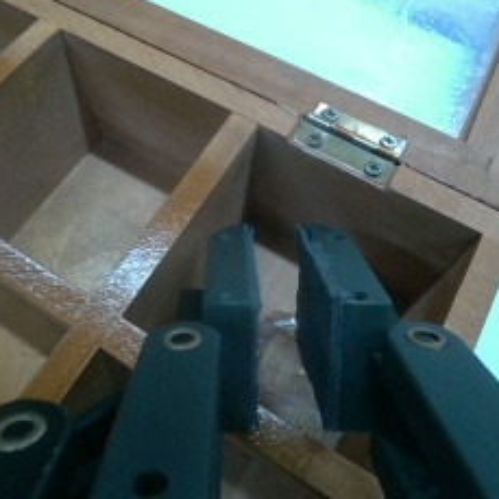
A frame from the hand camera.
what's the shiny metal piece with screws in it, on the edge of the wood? it's a metal hinge.
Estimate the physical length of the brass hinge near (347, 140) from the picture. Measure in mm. 25
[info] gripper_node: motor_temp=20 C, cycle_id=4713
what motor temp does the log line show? the log shows a motor temp of 20 C.
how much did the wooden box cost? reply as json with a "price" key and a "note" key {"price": null, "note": "can't tell the price of the box from a photo"}
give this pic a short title gripper reaching into a divided wooden box
